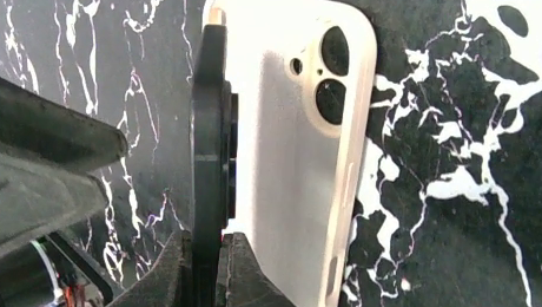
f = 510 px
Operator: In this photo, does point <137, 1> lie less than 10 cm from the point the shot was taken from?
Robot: no
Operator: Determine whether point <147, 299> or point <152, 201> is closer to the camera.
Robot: I'd say point <147, 299>.
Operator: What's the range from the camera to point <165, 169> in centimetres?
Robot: About 27.7 cm from the camera.
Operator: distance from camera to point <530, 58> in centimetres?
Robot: 13.4 cm, roughly.
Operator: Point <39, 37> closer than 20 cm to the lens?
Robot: no
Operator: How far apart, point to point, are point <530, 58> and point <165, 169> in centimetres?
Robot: Estimated: 19.1 cm.
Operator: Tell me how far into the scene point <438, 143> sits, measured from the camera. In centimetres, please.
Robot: I'd estimate 15.8 cm.
